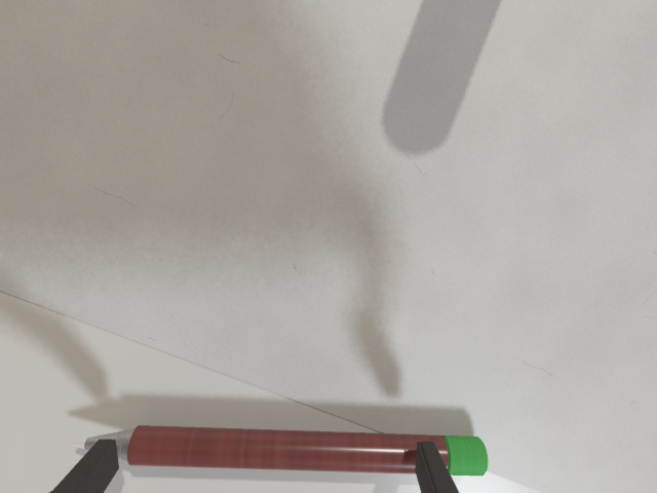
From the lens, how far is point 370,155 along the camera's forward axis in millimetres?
125

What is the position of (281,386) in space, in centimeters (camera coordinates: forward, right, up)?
(14.0, -1.6, -4.8)

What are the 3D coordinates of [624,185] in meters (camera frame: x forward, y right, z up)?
(0.129, 0.094, 0.019)

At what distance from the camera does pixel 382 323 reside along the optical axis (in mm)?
136

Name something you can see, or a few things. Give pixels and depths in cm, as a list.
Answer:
- marker (290, 450): 13.2 cm

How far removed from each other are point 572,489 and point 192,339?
5.86 inches

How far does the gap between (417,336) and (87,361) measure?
11.1 centimetres

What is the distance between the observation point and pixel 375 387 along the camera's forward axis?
0.14 meters

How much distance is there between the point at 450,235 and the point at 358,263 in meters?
0.03

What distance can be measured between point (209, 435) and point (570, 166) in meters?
0.14

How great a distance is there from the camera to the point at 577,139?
0.13 metres

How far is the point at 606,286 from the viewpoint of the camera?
0.444 feet

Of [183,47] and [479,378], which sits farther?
[479,378]

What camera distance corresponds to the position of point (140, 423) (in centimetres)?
14.2

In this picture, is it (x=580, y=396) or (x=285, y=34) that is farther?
(x=580, y=396)

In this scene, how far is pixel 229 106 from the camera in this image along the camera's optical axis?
121mm

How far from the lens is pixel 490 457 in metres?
0.15
